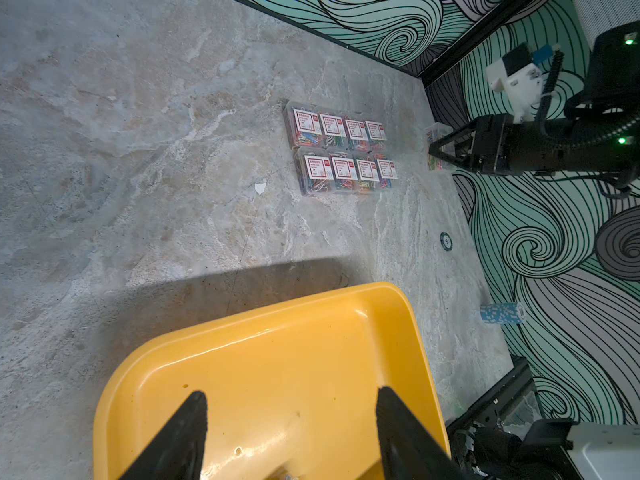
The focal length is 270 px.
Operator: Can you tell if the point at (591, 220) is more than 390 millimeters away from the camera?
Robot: yep
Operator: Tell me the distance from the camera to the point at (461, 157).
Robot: 428 millimeters
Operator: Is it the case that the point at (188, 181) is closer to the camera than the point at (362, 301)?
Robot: yep
